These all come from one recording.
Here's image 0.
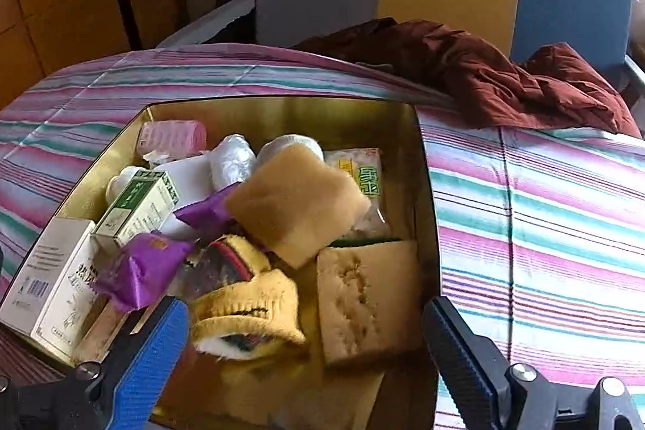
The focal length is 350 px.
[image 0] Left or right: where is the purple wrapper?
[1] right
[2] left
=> [2]
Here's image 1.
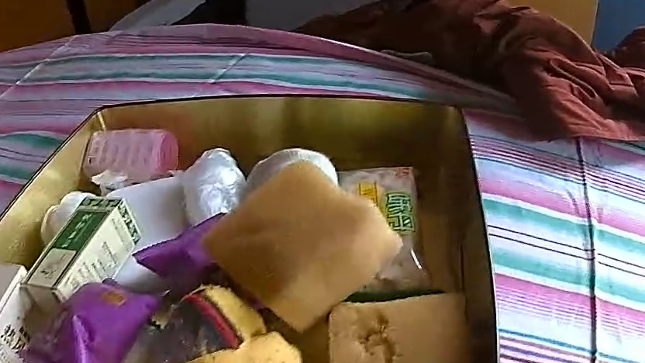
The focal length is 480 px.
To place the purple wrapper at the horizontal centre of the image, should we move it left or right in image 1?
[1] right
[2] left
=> [1]
